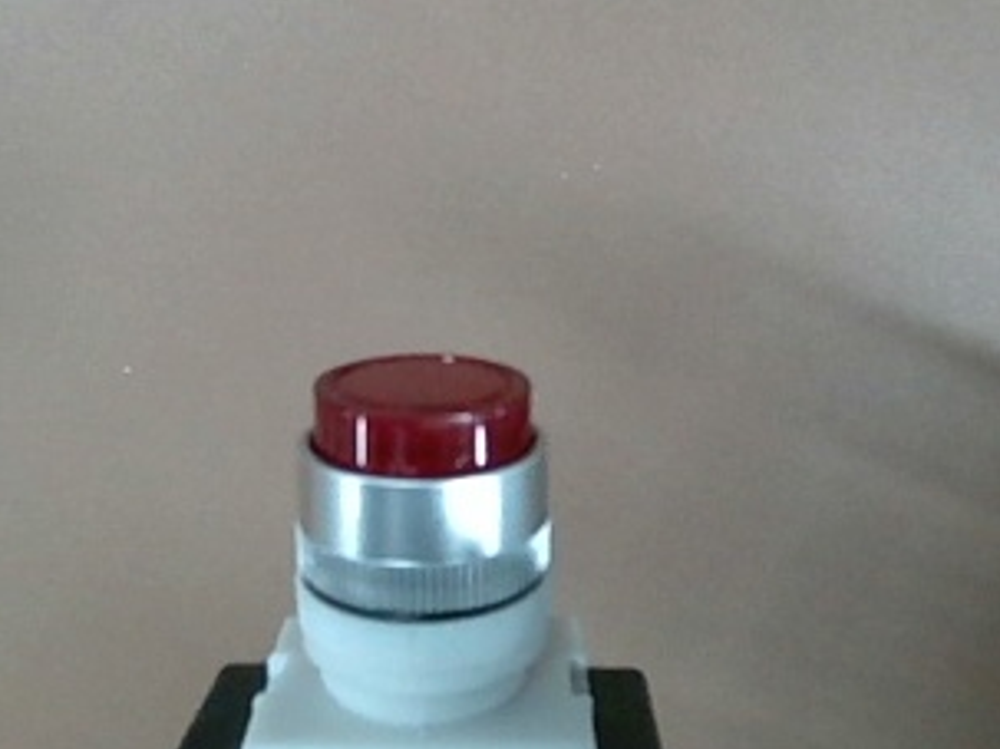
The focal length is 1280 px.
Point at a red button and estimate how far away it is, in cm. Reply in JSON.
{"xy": [407, 417], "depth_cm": 13.0}
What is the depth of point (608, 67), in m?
0.36
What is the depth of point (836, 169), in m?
0.38
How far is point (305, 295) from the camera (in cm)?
37.1
